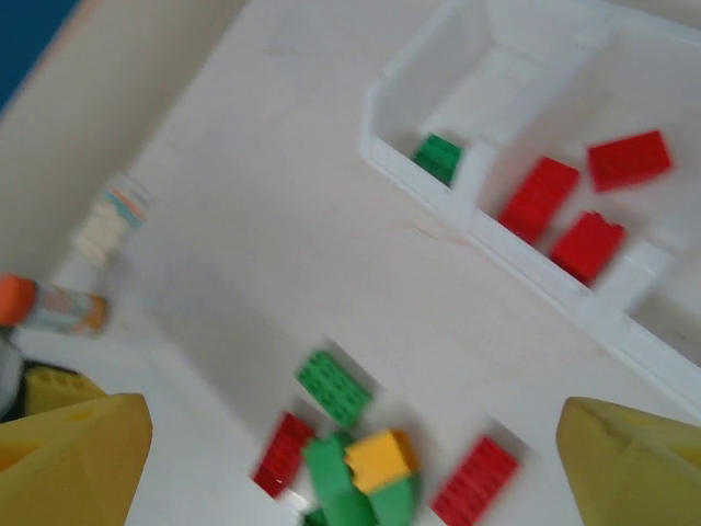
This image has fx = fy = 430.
- TCP to the containers at <378, 148> along tool axis (millimeters): 320
- the containers at <378, 148> lateral displacement (millimeters): right 22
